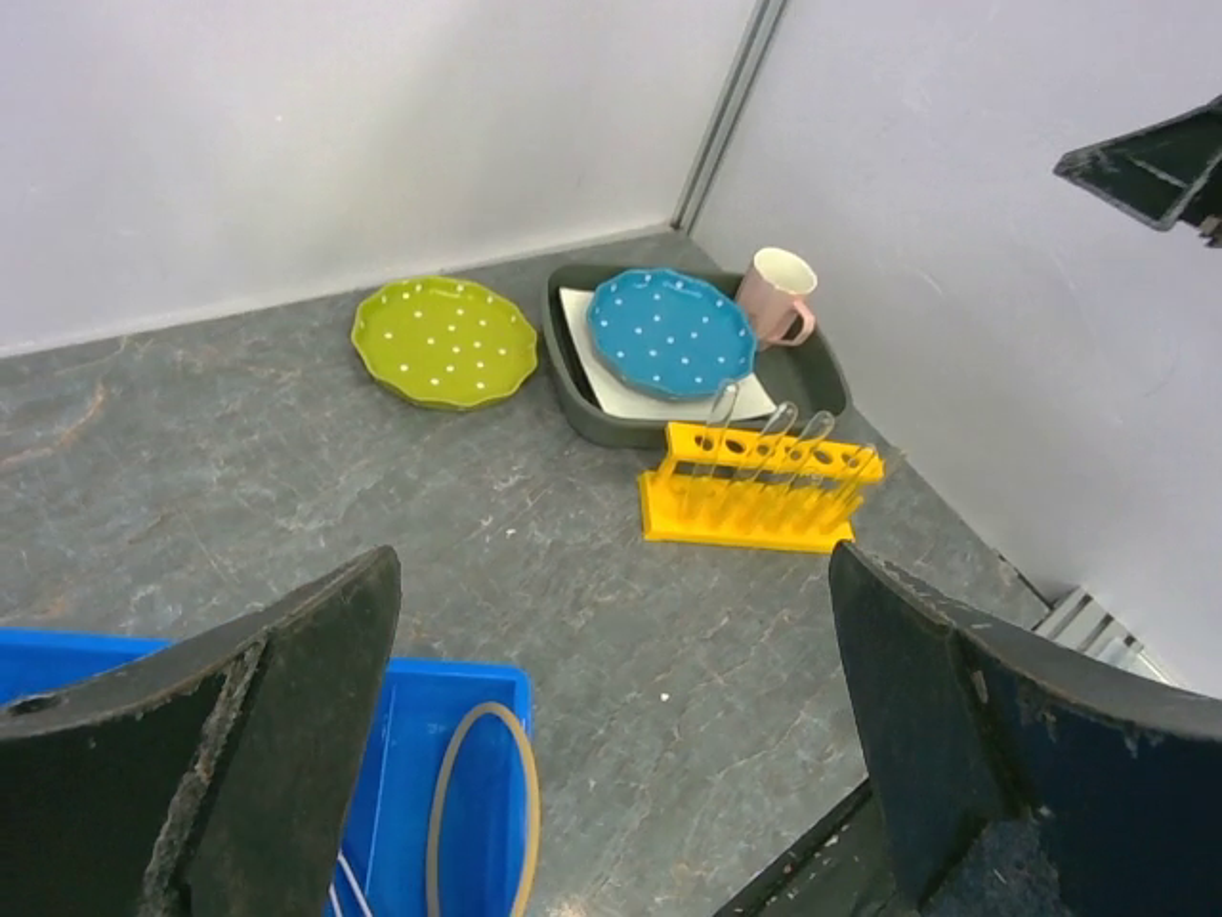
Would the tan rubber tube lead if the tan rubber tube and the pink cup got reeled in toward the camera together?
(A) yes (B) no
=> (A)
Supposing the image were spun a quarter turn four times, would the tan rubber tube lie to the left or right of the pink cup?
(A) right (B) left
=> (B)
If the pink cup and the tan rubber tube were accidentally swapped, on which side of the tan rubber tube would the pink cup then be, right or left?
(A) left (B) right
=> (A)
